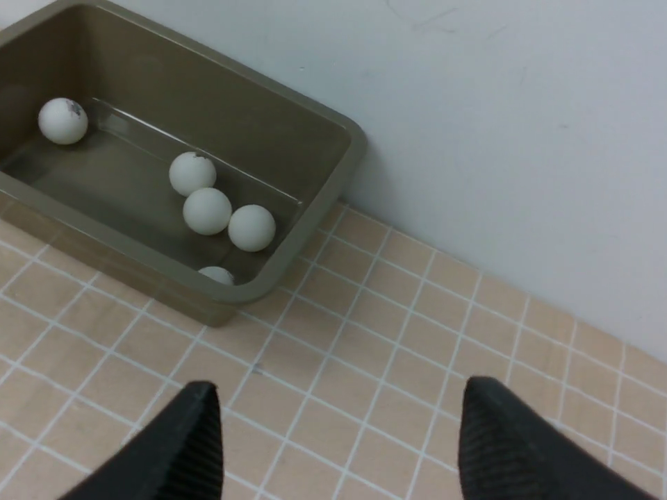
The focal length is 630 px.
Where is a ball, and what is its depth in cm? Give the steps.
Pixel: (208, 205)
Edge pixels: (190, 194), (223, 228)
Size in the image = sqrt((223 - 190)^2 + (228 - 194)^2) = 47 px
Physical size: about 4.0 cm
Depth = focal length * physical size / size in the image = 630 * 4.0 / 47 = 53.6 cm
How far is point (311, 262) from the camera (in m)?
0.559
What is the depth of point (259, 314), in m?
0.512
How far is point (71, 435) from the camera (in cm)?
41.9
